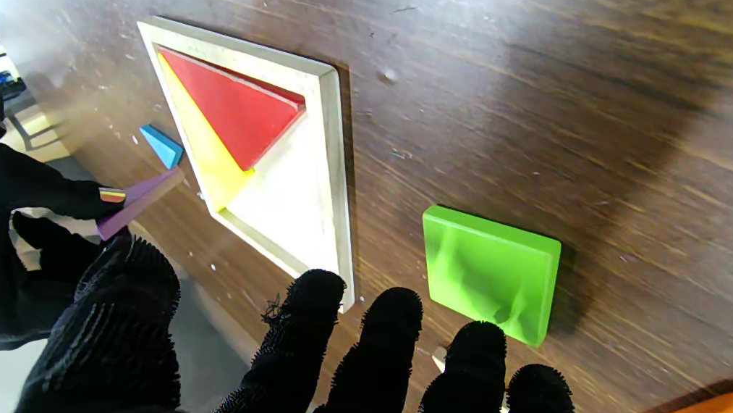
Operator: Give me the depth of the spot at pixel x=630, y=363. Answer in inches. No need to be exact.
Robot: It's about 6 in away.
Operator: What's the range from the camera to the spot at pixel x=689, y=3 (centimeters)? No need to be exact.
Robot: The camera is 9 cm from the spot at pixel x=689, y=3.
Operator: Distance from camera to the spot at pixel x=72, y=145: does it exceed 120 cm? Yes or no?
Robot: No
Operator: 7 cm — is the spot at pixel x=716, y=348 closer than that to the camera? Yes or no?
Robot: No
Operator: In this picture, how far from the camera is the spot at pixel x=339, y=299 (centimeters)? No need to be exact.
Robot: Depth: 12 cm.
